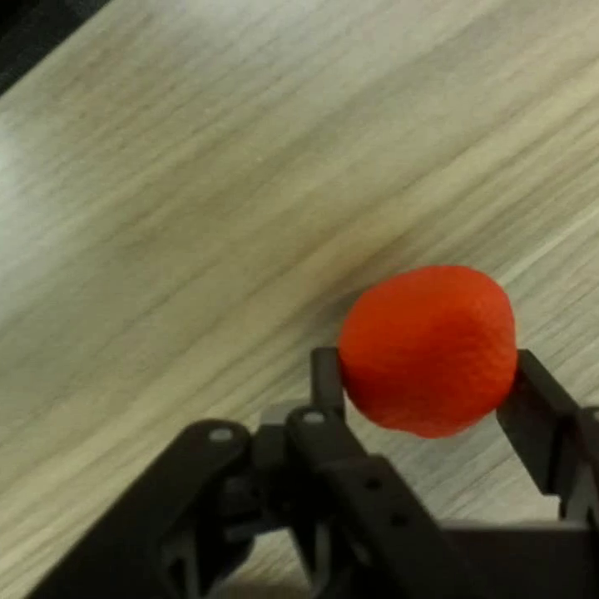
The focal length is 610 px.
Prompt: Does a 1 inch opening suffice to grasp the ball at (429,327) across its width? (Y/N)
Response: N

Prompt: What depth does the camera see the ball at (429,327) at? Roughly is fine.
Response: approx. 6 inches

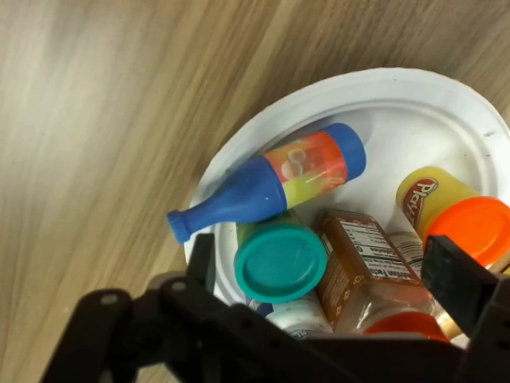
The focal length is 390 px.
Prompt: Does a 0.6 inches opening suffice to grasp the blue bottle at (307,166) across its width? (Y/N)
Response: N

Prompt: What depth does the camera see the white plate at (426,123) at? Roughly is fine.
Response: approx. 9 inches

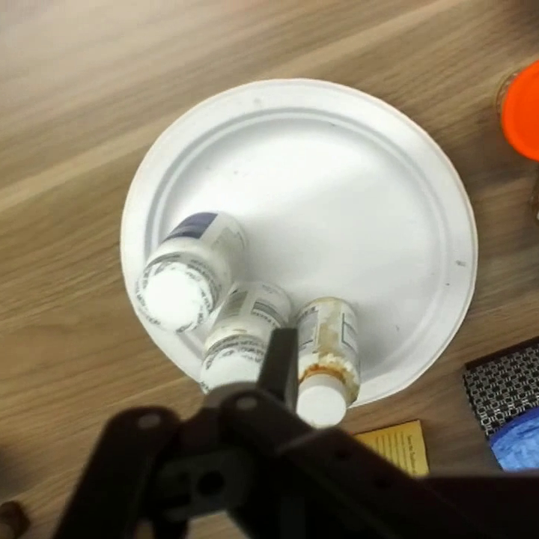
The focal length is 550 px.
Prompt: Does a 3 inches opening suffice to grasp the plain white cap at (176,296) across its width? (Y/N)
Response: Y

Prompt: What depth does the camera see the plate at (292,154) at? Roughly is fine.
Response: approx. 13 inches

